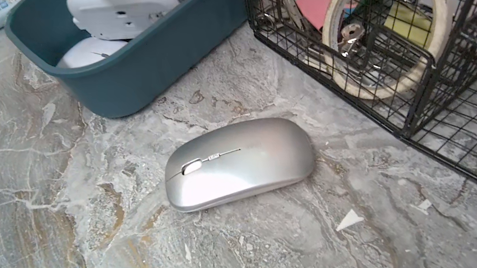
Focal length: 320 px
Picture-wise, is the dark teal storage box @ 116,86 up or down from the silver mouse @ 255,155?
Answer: up
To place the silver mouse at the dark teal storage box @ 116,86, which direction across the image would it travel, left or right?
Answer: left
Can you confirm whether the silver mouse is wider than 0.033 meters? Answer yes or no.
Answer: Yes.
